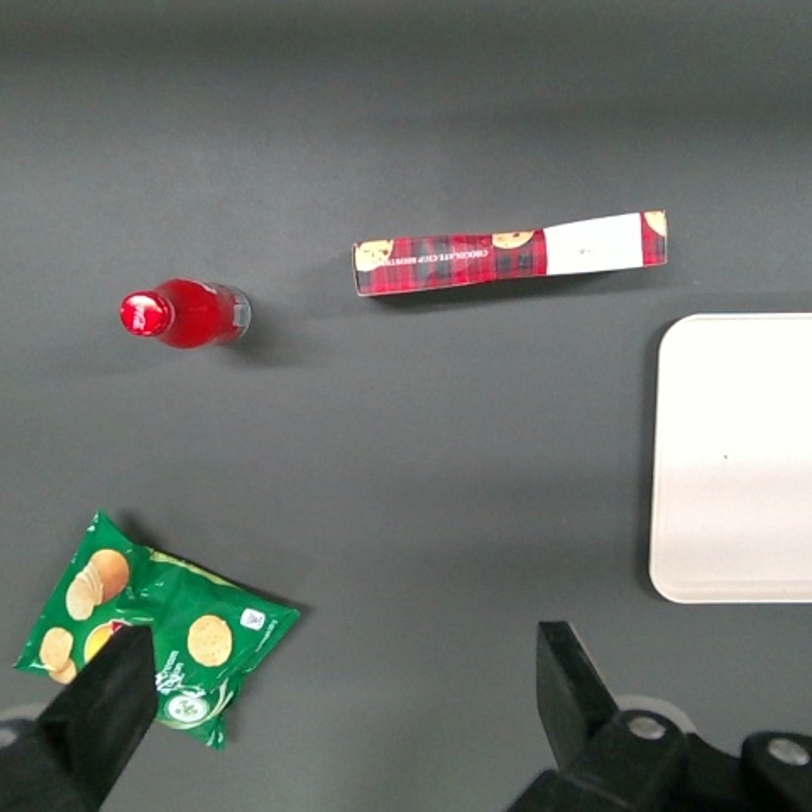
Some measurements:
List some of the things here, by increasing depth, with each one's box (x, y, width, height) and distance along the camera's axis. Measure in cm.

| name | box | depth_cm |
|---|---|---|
| red bottle | [120, 279, 130, 69] | 43.5 |
| red plaid cookie box | [352, 211, 315, 85] | 49.3 |
| green chip bag | [15, 513, 284, 236] | 57.1 |

